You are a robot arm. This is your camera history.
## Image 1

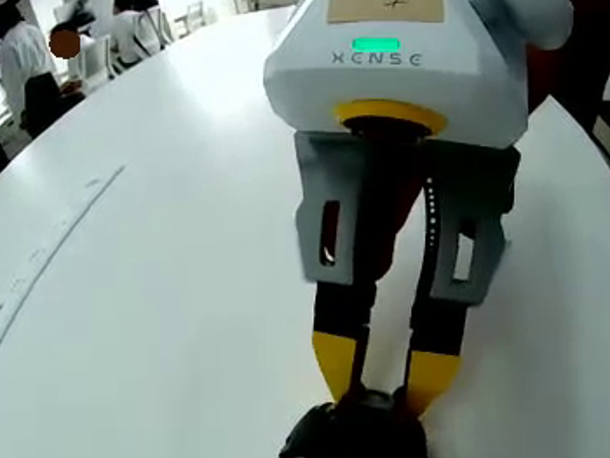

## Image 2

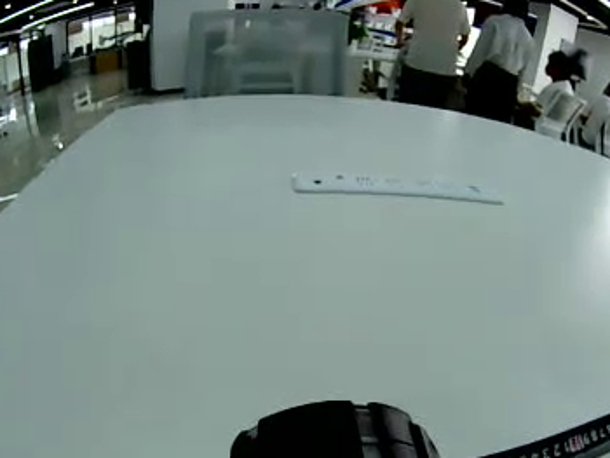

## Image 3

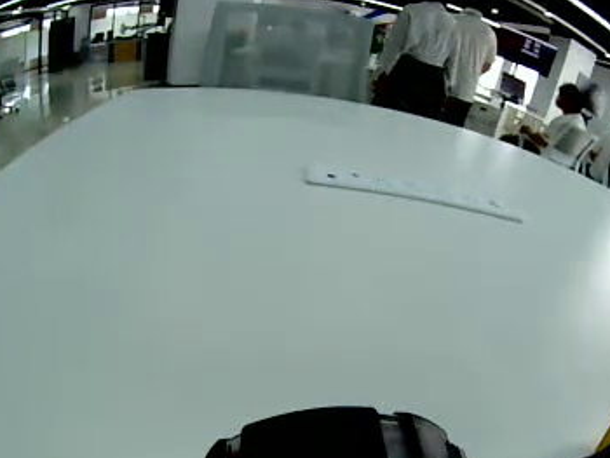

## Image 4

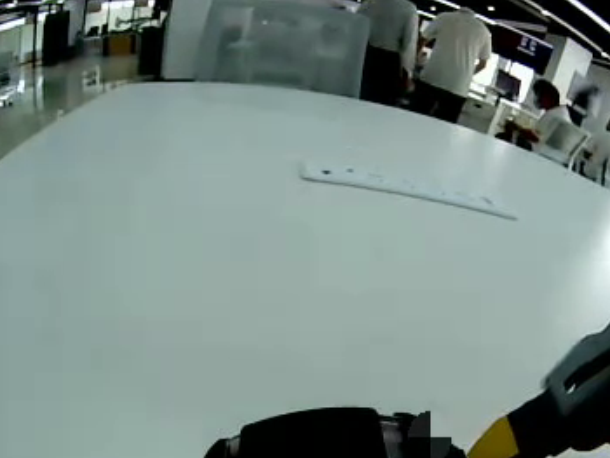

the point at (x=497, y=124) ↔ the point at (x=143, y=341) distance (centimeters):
350
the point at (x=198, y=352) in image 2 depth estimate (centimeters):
23
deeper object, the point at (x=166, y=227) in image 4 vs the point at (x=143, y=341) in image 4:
point at (x=166, y=227) in image 4
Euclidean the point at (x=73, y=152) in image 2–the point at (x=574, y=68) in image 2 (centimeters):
431
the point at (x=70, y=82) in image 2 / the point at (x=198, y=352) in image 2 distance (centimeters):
643
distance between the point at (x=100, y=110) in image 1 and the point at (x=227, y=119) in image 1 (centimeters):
50
